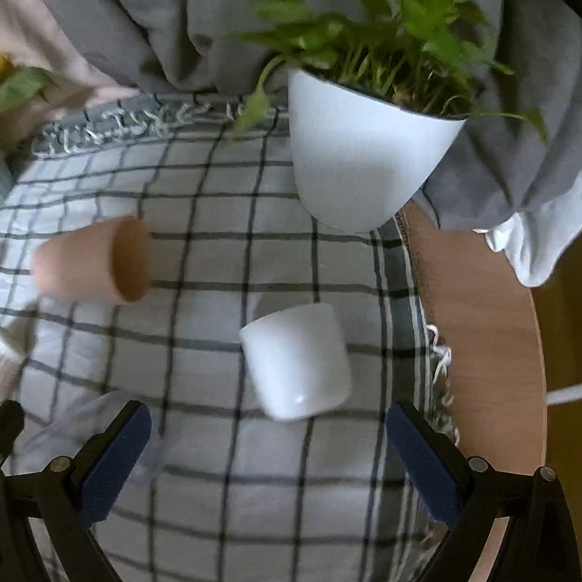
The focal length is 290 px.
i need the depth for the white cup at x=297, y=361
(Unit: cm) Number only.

17.1

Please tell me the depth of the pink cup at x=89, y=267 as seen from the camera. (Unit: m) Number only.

0.189

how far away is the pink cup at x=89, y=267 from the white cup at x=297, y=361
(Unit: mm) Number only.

167

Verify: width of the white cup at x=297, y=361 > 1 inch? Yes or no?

yes

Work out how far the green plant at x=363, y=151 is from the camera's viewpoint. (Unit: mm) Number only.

166

